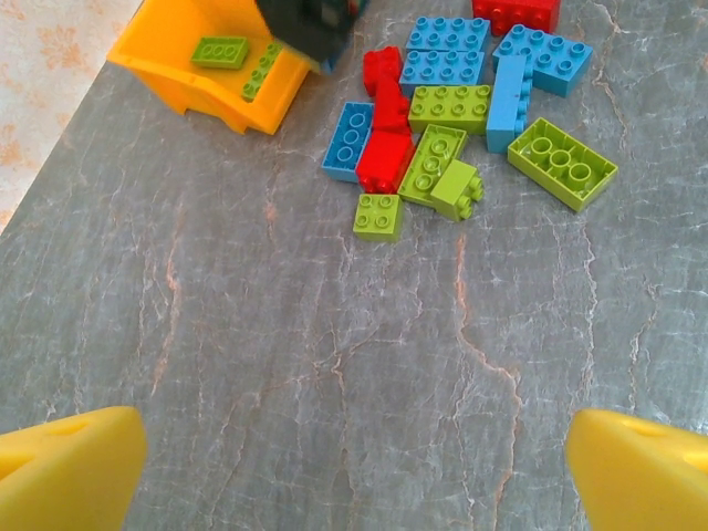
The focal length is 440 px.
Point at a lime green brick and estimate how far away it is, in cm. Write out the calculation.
Pixel: (547, 154)
Opposite edges: (522, 135), (600, 191)
Apparent span = √((600 − 522)² + (191 − 135)²) = 96 px
True span ≈ 6.6 cm
Distance from the camera = focal length × true span / apparent span = 440 × 6.6 / 96 = 30.2 cm
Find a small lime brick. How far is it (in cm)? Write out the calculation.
Pixel: (379, 212)
Opposite edges: (355, 216), (401, 219)
Apparent span = √((401 − 355)² + (219 − 216)²) = 46 px
True span ≈ 3.5 cm
Distance from the camera = focal length × true span / apparent span = 440 × 3.5 / 46 = 33.5 cm
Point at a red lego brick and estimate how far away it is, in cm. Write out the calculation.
Pixel: (382, 166)
Opposite edges: (371, 192), (396, 134)
Apparent span = √((396 − 371)² + (192 − 134)²) = 63 px
True span ≈ 4.7 cm
Distance from the camera = focal length × true span / apparent span = 440 × 4.7 / 63 = 32.8 cm
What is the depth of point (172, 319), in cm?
38.7
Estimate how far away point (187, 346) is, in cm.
37.2
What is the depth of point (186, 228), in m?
0.415
